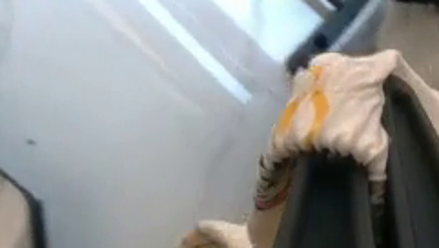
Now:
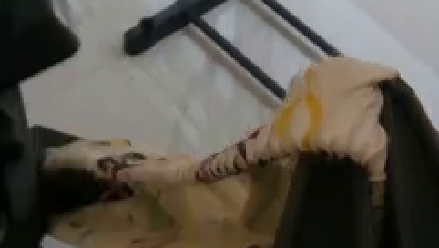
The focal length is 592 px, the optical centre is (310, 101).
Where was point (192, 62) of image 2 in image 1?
out of view
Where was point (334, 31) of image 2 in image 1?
out of view
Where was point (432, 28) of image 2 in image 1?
out of view
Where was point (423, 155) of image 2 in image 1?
on the gripper
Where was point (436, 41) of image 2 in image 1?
out of view
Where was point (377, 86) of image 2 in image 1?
on the gripper
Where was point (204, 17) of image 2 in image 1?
out of view
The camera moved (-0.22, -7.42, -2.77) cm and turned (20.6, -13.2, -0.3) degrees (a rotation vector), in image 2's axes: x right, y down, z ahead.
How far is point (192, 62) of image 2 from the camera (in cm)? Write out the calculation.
In image 1: out of view, so can't triangulate
Depth by eye ≈ 95.3 cm
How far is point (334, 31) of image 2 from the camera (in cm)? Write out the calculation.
In image 1: out of view, so can't triangulate
Depth by eye ≈ 103.7 cm
